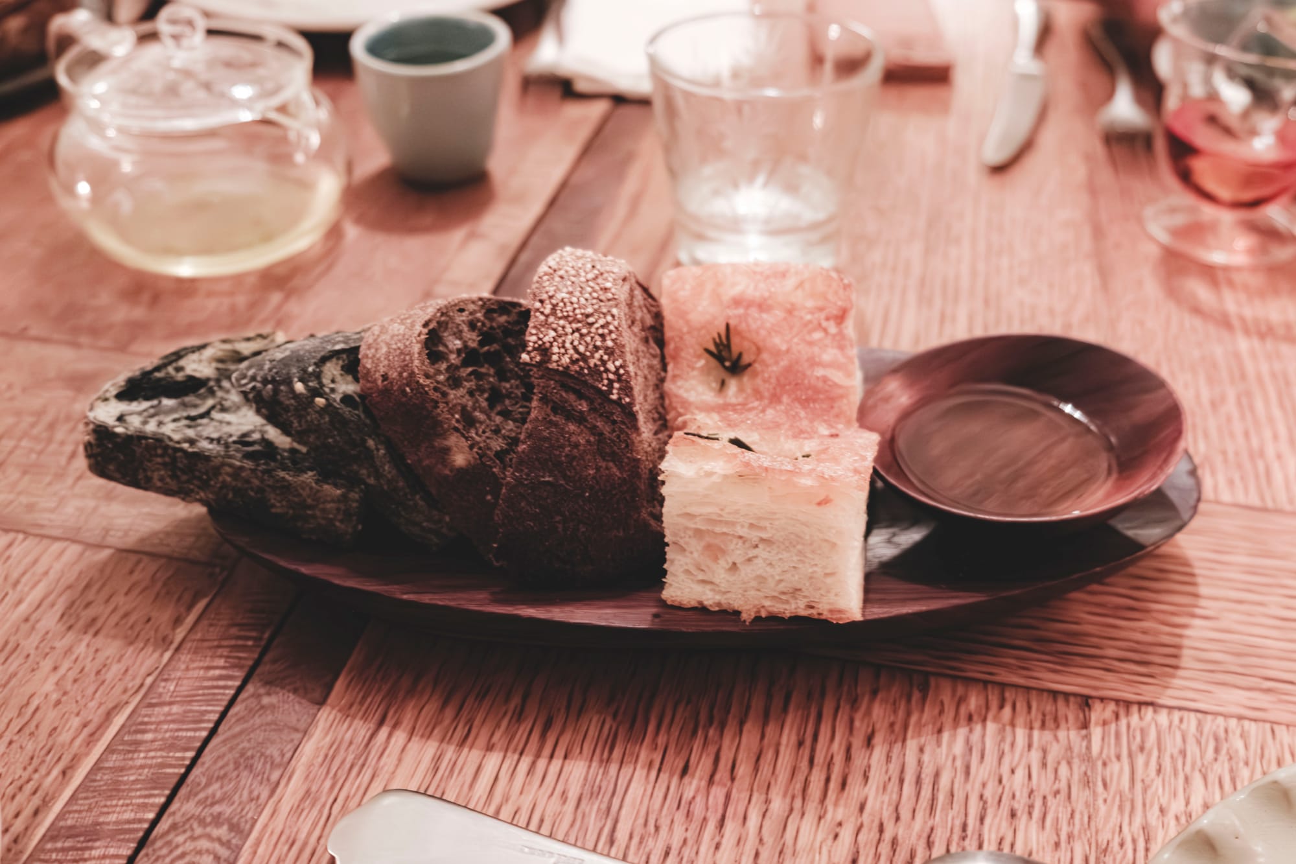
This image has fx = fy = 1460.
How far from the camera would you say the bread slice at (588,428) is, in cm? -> roughly 38.3 cm
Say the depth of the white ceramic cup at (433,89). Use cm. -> roughly 56.9 cm
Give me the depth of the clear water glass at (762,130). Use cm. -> roughly 53.0 cm
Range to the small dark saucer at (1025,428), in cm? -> roughly 43.3 cm
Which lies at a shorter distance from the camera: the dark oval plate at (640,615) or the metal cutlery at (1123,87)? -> the dark oval plate
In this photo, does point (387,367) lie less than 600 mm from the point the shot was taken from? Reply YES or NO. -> YES
